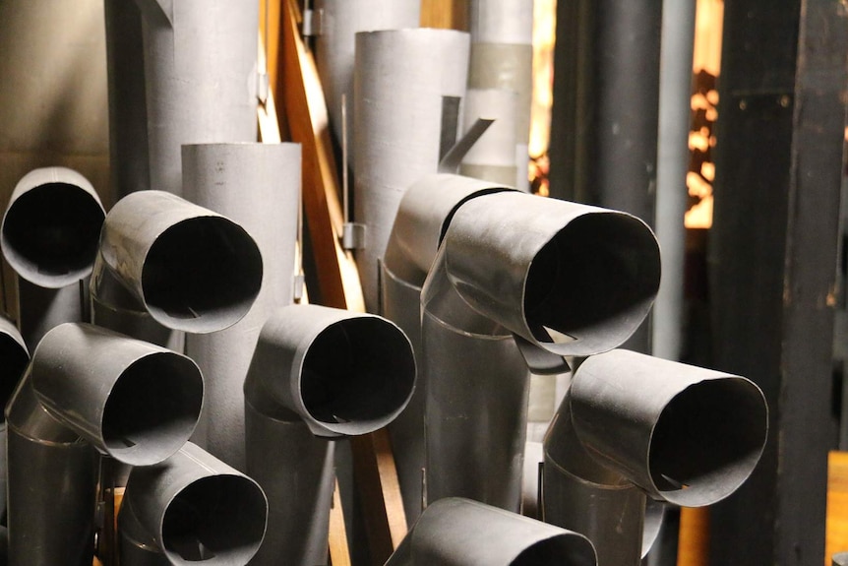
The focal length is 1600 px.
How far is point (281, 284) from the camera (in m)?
1.358
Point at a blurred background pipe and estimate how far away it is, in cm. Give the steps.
Pixel: (274, 235)
Endpoints: (224, 460), (254, 144)
Size in pixels = √((254 - 224)² + (460 - 144)²) = 317 px
Physical size ≈ 26.5 cm
Distance = focal length × physical size / size in pixels = 1600 × 26.5 / 317 = 133.8 cm
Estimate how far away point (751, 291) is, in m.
1.445
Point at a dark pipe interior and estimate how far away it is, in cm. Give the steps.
Pixel: (707, 441)
Endpoints: (666, 498), (750, 383)
Size in pixels = √((750 - 666)² + (498 - 383)²) = 142 px
Physical size ≈ 10.0 cm
Distance = focal length × physical size / size in pixels = 1600 × 10.0 / 142 = 112.7 cm
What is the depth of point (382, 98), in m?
1.394
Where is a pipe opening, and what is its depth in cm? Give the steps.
Pixel: (591, 283)
Endpoints: (542, 346), (641, 222)
Size in pixels = √((641 - 542)² + (346 - 222)²) = 159 px
Physical size ≈ 11.0 cm
Distance = focal length × physical size / size in pixels = 1600 × 11.0 / 159 = 110.7 cm
